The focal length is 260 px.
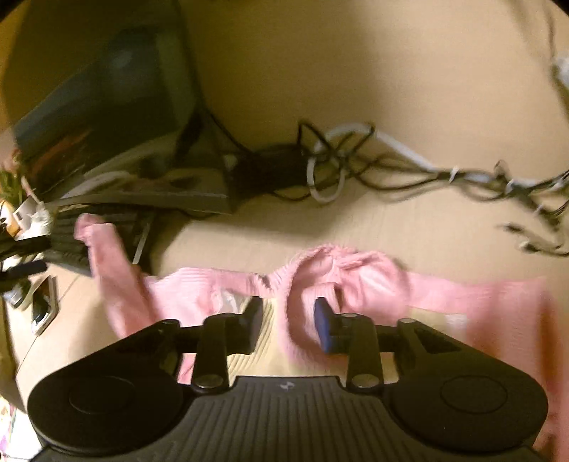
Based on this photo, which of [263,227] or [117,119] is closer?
[117,119]

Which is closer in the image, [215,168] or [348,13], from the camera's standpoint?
[215,168]

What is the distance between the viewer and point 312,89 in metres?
0.297

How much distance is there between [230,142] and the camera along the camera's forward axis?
403 millimetres

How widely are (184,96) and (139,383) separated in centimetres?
15.5

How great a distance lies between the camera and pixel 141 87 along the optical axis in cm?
14.7

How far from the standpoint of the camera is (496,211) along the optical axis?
25.0cm

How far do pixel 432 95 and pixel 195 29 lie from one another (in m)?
0.318

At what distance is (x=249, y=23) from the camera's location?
0.848ft

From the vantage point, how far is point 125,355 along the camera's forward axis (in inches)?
2.38

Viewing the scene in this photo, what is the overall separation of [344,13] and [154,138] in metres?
0.236

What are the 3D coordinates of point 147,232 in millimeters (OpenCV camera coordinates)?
(-182, -7, 322)

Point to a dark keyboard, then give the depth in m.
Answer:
[66, 244], 0.371 m

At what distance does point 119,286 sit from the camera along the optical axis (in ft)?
0.881

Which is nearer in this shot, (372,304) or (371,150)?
(372,304)

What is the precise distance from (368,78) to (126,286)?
36.3 cm

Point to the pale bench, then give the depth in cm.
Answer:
(391, 227), 27.9 cm

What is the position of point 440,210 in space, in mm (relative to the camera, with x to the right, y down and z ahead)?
(173, -31, 276)

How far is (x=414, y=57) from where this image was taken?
0.221 m

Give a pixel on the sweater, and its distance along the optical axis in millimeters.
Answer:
[356,281], 229 millimeters

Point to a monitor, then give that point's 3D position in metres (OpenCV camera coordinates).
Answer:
(106,100), at (-0.148, -0.113, 0.166)
